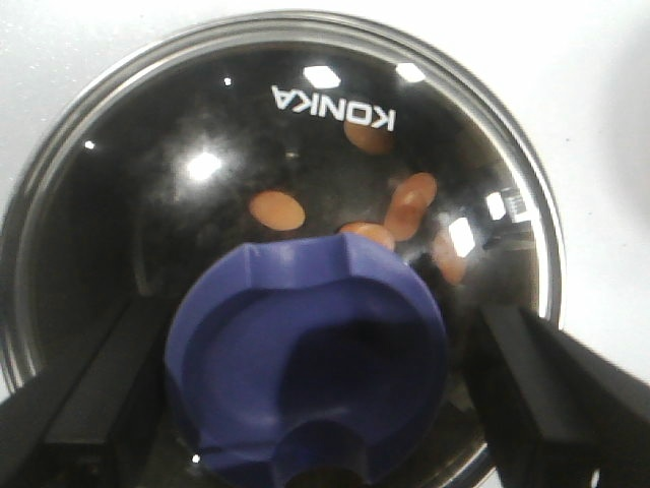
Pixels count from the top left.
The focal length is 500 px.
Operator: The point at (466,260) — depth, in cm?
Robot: 20.4cm
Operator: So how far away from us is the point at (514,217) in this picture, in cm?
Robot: 17.3cm
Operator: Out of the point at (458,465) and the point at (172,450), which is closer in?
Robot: The point at (172,450)
